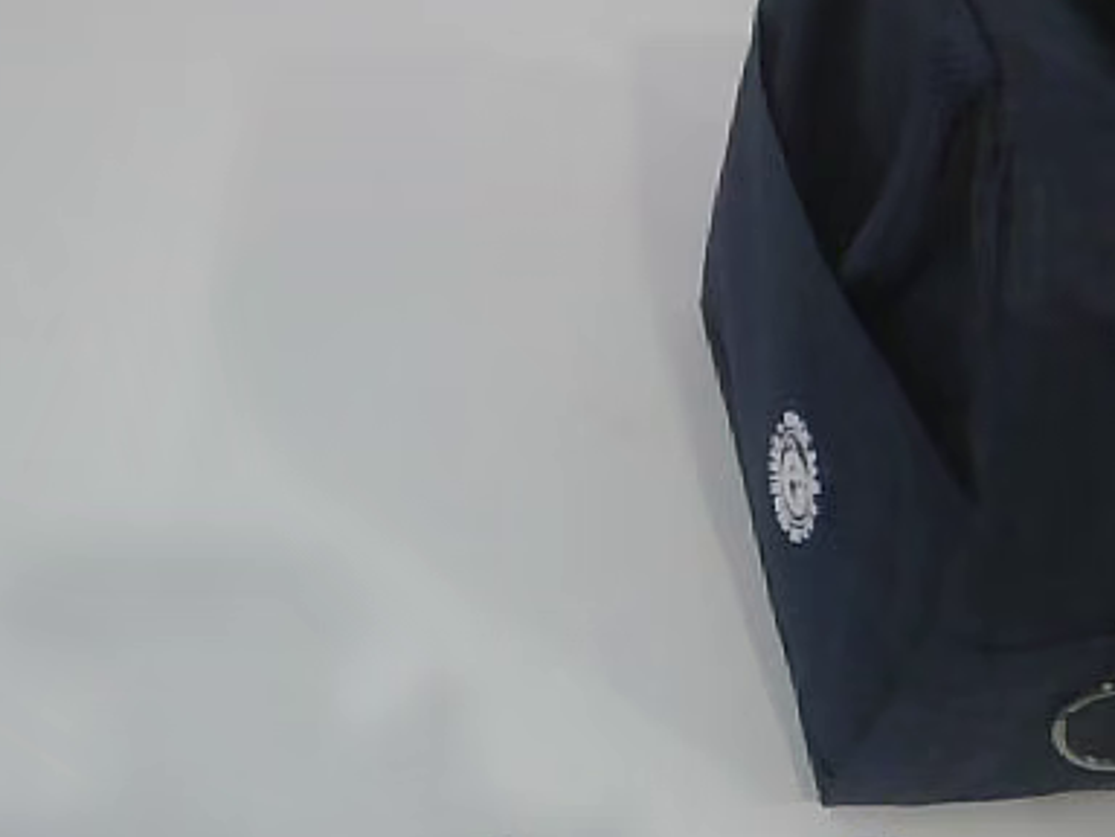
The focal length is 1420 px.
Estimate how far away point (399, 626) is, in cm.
40.4
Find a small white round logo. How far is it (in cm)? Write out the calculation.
Location: (797, 486)
Edge pixels: (795, 414), (795, 542)
Size in the image = 542 - 414 = 128 px
Physical size ≈ 3.3 cm
Depth = focal length * physical size / size in the image = 1420 * 3.3 / 128 = 36.6 cm
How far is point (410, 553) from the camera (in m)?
0.42
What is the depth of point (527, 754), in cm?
38.0
